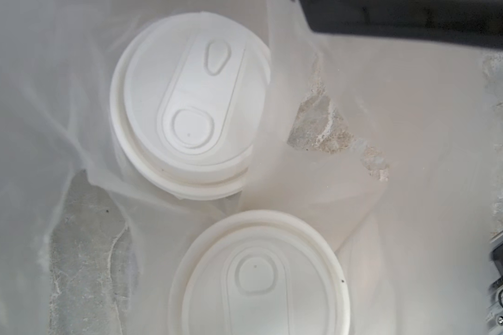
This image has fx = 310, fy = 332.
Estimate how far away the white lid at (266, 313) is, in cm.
14.0
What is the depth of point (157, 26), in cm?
14.4
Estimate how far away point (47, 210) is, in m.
0.290
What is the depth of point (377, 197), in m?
0.352
